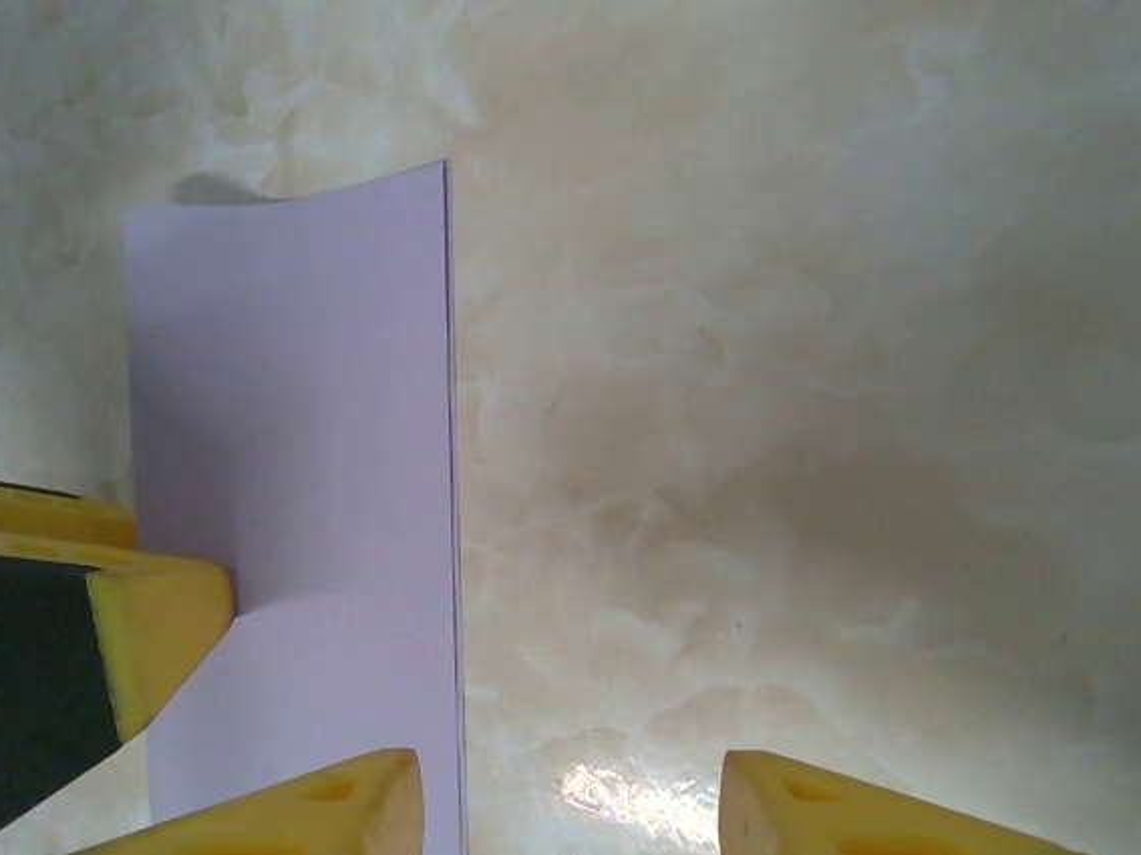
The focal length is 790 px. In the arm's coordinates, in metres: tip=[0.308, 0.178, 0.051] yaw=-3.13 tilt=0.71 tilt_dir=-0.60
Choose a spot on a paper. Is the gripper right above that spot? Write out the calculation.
Paper: pixel (292, 377)
Going straight down, the gripper lands at: (719, 696)
Error right in the image ~ -0.103 m
Error up in the image ~ 0.056 m
Image right, in the arm's axes = (cos(yaw), sin(yaw)) = (cos(-3.13), sin(-3.13)) = (-1.000, -0.012)
Image up, in the arm's axes = (-sin(yaw), cos(yaw)) = (0.012, -1.000)
Move = error right * image right + error up * image up = -0.103 * (-1.000, -0.012) + 0.056 * (0.012, -1.000) = (0.104, -0.055) m
Target = tip + move = (0.308, 0.178) + (0.104, -0.055) = (0.412, 0.123) m
Length of the move = sqrt(0.104**2 + (-0.055)**2) = 0.118 m
Lined up (within 0.02 m)? 0.118 >= 0.02, so no
